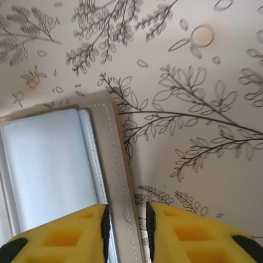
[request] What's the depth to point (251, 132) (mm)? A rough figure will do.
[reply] 88 mm.
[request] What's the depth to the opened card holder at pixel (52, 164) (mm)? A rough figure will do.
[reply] 119 mm.
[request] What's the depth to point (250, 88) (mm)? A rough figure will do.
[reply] 86 mm.
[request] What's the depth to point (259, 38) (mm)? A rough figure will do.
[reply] 83 mm.
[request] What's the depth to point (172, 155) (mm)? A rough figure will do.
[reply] 101 mm.
